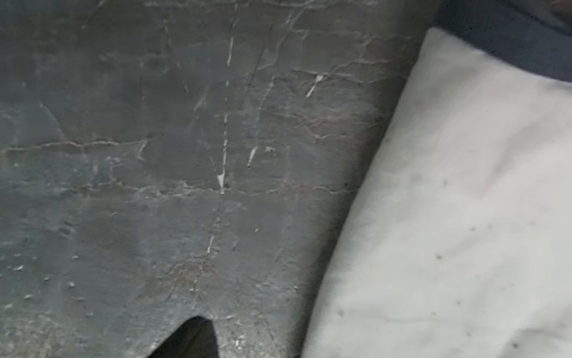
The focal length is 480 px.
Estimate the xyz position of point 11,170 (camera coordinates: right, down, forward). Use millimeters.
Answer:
(-78, -5, 170)

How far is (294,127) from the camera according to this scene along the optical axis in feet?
0.571

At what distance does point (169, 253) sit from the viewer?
18.0cm

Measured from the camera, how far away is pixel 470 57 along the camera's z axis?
0.566 feet

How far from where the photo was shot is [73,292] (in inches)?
7.06

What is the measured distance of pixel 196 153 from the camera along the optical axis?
0.569 ft

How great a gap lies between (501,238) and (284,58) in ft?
0.362

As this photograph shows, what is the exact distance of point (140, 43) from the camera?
0.165 metres

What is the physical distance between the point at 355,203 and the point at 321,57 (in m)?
0.052

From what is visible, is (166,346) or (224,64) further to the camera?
(224,64)

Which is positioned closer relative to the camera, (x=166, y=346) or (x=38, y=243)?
(x=166, y=346)

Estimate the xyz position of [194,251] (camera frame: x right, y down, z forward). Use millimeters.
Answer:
(-28, 21, 180)

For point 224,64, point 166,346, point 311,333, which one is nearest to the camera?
point 166,346

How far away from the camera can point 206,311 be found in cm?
18.5

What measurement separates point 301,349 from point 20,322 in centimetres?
8.7

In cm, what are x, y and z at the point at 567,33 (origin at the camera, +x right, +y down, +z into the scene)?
(11.4, -5.4, 17.0)

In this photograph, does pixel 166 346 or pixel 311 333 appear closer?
pixel 166 346

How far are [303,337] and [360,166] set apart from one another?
6.1 cm

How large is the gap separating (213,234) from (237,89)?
4.7 centimetres

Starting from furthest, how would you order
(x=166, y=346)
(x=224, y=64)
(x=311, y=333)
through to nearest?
1. (x=311, y=333)
2. (x=224, y=64)
3. (x=166, y=346)

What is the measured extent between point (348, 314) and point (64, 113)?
0.374ft

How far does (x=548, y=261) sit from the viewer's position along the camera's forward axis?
193 mm

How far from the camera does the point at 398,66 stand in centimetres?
17.2
